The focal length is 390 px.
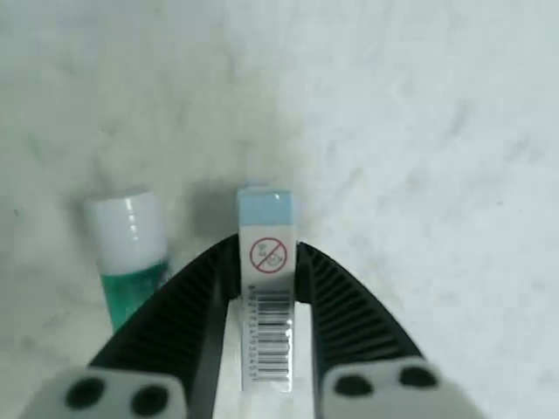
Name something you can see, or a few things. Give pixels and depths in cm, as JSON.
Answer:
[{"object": "white cap", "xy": [132, 253], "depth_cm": 14.2}]

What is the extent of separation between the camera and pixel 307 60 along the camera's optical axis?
154 mm

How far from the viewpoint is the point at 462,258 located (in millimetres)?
173

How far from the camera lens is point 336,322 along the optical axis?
99mm

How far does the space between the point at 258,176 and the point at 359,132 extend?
0.045 meters

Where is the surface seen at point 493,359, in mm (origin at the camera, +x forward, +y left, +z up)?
(181, -94, -69)

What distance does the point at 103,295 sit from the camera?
156 mm

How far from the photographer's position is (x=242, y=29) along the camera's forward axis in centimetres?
15.0

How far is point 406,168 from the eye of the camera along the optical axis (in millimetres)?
165

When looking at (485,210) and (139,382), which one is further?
(485,210)

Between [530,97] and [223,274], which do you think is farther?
[530,97]

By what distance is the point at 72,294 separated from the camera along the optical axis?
6.11 inches

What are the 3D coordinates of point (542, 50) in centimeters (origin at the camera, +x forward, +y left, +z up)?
(16.3, -10.6, 6.6)

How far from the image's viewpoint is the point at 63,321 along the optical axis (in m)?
0.157

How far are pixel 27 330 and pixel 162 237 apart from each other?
0.067 meters

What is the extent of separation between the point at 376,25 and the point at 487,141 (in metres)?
0.067

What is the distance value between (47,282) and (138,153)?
6.2 cm

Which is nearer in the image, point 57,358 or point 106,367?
point 106,367
